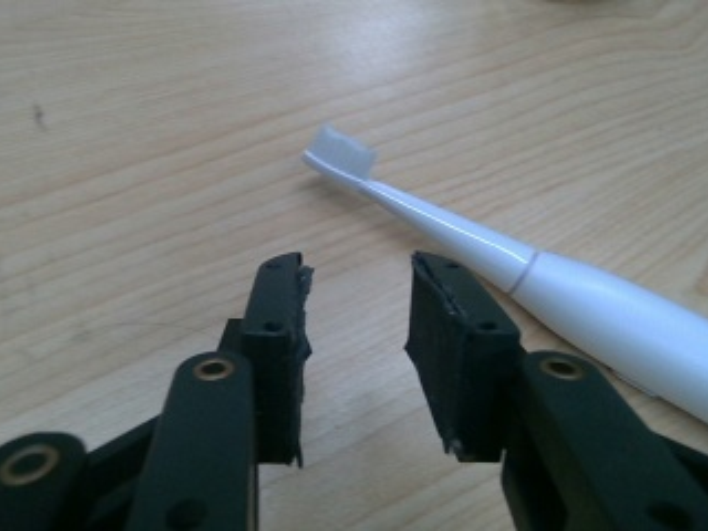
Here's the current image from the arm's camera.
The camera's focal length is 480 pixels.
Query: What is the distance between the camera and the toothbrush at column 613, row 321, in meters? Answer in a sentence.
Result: In camera coordinates, the toothbrush at column 613, row 321 has a depth of 0.145 meters.
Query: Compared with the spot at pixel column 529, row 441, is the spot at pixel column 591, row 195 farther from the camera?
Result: Yes.
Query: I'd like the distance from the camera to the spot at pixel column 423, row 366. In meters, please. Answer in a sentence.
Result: The z-distance from the camera to the spot at pixel column 423, row 366 is 0.097 meters.
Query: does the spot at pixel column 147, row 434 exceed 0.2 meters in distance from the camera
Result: No.
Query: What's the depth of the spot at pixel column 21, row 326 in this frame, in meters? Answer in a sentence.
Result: From where the picture was taken, the spot at pixel column 21, row 326 is about 0.136 meters away.
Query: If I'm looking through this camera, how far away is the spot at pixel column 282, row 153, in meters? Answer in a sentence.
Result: The camera is separated from the spot at pixel column 282, row 153 by 0.182 meters.
